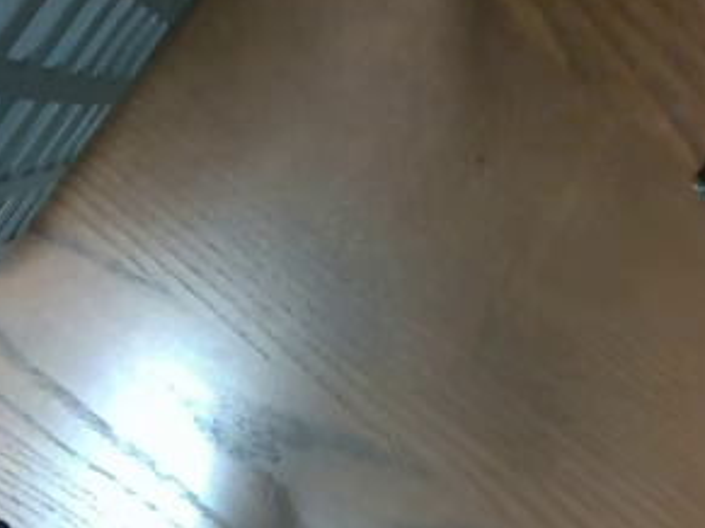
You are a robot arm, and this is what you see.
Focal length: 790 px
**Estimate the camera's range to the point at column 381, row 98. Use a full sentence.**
The estimated depth of the point at column 381, row 98 from the camera is 34.0 centimetres.

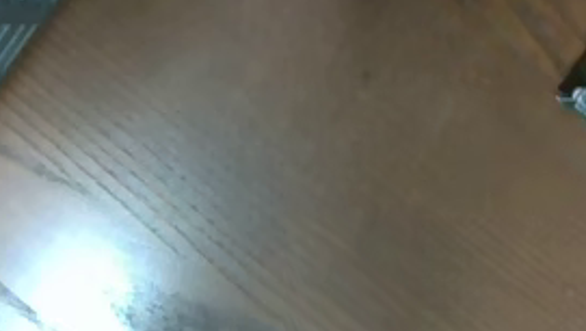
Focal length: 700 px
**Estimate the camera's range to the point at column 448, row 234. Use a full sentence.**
The estimated depth of the point at column 448, row 234 from the camera is 35.7 centimetres.

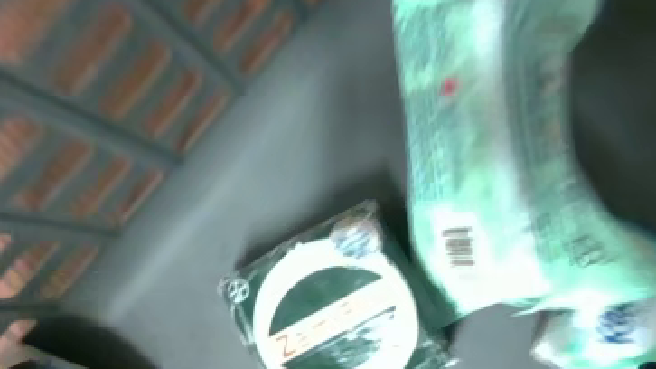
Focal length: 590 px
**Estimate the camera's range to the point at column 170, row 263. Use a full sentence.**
The estimated depth of the point at column 170, row 263 from the camera is 23.4 centimetres.

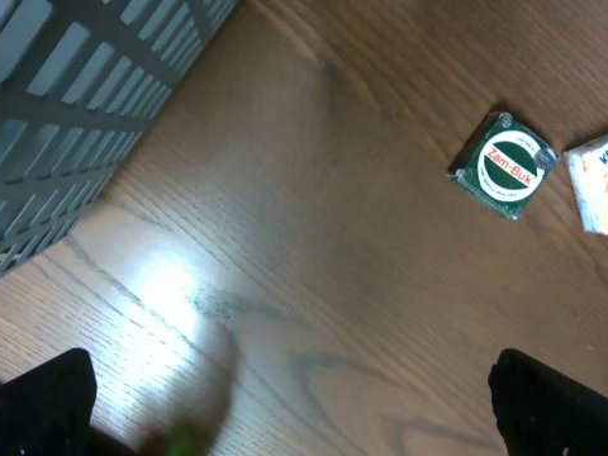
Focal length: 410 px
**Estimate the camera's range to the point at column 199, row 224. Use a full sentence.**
The estimated depth of the point at column 199, row 224 from the camera is 34.3 centimetres.

